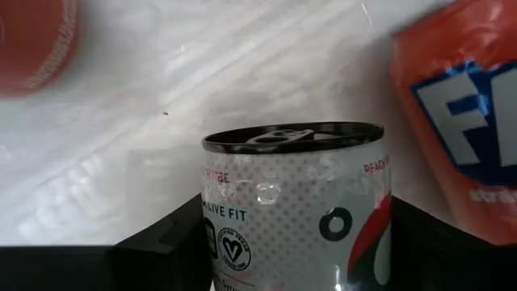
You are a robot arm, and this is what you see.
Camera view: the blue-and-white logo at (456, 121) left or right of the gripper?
right
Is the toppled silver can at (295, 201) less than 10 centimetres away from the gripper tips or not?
yes
